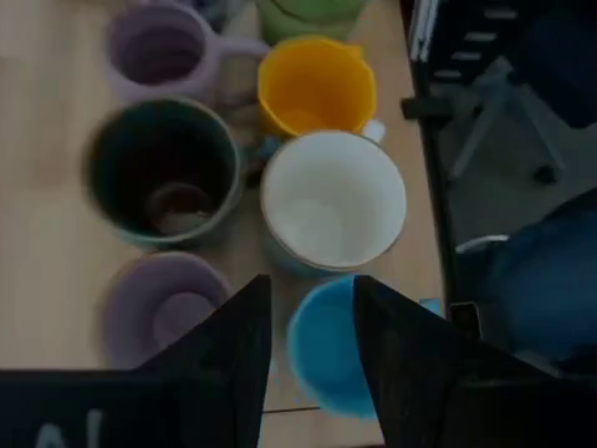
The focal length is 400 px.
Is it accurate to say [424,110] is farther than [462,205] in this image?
No

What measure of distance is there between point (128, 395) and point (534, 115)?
5.005ft

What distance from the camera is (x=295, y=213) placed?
0.808ft

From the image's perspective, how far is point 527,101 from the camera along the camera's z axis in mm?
1295

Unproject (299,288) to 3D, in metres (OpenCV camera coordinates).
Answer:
(0.000, 0.056, 0.353)

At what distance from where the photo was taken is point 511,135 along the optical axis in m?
1.365

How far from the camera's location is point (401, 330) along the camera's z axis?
76mm

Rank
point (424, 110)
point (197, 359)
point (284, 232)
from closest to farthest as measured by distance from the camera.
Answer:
point (197, 359) → point (284, 232) → point (424, 110)

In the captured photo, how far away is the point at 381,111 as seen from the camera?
18.20 inches

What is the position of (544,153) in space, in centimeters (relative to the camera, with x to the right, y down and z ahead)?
(81.8, -23.4, 136.8)

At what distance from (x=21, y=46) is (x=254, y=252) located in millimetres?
334

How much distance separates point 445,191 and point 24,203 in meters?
0.431

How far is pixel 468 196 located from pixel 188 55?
45.54 inches

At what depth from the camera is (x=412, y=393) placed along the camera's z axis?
7.3 cm

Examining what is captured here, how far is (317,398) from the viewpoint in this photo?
239 mm

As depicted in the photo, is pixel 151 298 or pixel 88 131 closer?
pixel 151 298

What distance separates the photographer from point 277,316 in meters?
0.343
